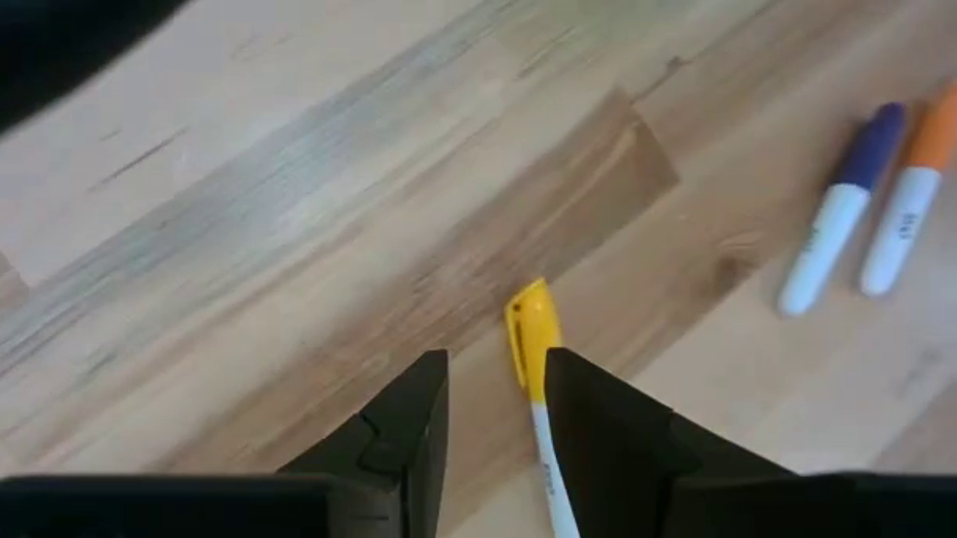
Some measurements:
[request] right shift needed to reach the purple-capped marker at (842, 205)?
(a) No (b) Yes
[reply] (b) Yes
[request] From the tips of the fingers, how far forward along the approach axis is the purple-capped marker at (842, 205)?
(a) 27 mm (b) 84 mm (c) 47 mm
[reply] (b) 84 mm
